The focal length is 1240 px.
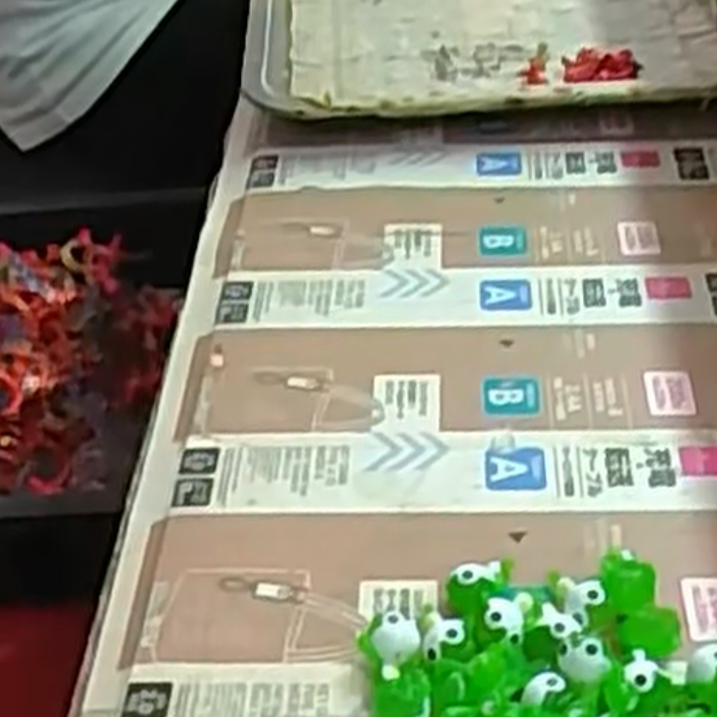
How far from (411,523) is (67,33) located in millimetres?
791

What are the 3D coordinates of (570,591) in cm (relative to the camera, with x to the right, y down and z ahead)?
(6.1, 6.7, 35.3)

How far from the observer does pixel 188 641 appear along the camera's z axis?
36.2 centimetres

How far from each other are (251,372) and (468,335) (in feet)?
0.269

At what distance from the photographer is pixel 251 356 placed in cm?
46.3

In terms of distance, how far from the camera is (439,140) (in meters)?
0.571

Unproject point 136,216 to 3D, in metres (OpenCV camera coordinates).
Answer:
(-0.158, -0.101, 0.896)

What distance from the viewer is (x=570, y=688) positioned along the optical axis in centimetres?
32.0

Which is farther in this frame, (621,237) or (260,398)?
(621,237)

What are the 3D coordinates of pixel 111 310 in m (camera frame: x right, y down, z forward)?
(-0.166, -0.032, 0.845)

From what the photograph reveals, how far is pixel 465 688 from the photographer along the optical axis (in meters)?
0.324

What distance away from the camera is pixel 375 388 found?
44.1 cm

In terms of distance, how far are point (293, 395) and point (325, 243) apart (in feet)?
0.313

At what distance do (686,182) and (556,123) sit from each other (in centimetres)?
6.9

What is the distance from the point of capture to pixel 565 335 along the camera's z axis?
0.460 meters

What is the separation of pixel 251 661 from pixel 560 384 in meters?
0.152

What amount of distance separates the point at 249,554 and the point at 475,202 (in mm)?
207

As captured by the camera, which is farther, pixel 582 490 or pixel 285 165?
pixel 285 165

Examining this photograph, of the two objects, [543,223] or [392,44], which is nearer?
[543,223]

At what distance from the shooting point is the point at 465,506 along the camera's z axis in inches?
15.58

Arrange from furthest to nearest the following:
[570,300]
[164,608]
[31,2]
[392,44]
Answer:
[31,2] > [392,44] > [570,300] > [164,608]

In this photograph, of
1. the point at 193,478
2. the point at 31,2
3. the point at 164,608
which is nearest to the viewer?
the point at 164,608

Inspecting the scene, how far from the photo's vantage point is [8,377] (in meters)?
0.769
